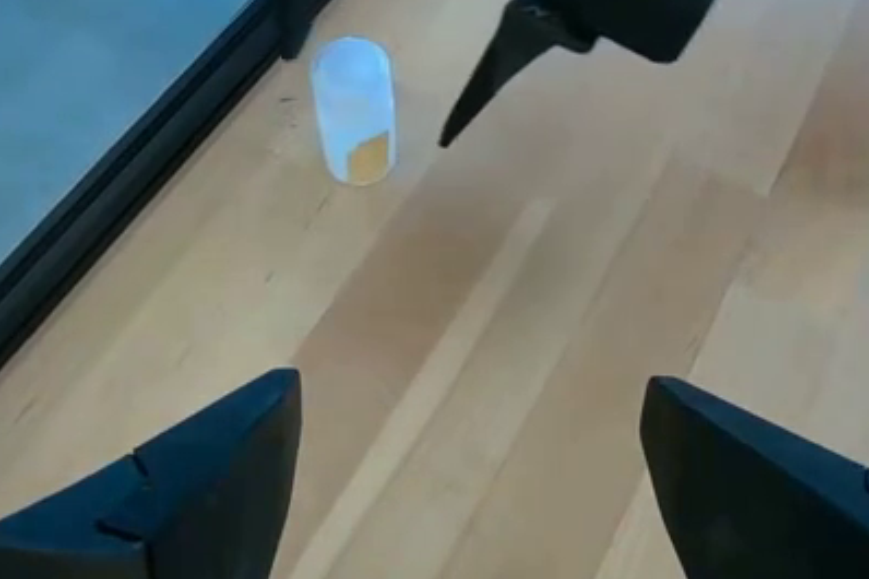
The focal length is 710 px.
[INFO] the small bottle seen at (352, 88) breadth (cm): 3.1
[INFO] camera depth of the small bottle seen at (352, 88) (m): 0.274
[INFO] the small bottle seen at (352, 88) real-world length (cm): 6.6
